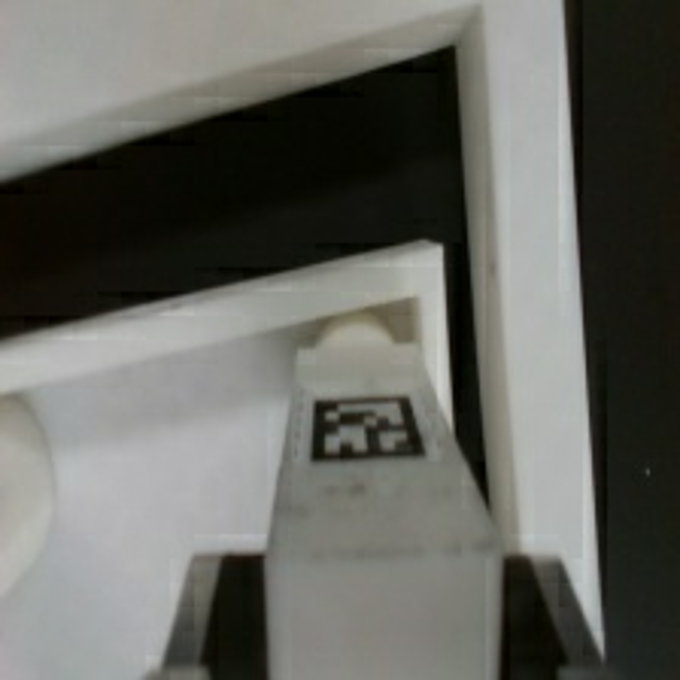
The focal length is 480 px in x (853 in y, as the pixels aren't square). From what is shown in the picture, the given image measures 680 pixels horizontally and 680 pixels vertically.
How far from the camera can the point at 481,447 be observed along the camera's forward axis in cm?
15.6

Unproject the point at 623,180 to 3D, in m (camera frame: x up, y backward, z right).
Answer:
(0.027, -0.150, 0.087)

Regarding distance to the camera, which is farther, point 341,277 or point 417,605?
point 341,277

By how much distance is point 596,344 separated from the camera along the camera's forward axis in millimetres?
153

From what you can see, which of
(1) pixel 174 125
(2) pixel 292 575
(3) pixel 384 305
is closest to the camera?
(2) pixel 292 575

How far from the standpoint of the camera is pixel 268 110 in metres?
0.149

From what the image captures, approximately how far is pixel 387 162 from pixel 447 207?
2.1 centimetres

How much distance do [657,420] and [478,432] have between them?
2.27 inches

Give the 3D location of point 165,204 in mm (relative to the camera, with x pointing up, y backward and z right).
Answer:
(23, -150, -56)

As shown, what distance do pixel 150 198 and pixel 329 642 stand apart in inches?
4.50

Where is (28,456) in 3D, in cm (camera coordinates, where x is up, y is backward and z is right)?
(-2.1, -15.0, -9.9)

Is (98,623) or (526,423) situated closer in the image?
(526,423)

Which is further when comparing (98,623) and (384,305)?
(98,623)

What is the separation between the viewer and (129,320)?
132mm

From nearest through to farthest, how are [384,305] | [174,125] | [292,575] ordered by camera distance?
[292,575] → [384,305] → [174,125]

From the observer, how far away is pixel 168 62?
0.397ft

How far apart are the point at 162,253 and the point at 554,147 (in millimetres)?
114

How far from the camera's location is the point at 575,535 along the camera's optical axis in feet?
0.418

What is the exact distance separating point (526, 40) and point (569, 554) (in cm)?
7.6

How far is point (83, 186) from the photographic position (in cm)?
14.9

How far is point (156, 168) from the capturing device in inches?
5.86

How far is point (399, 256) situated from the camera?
12.5 cm

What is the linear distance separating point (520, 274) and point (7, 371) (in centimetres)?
13.8
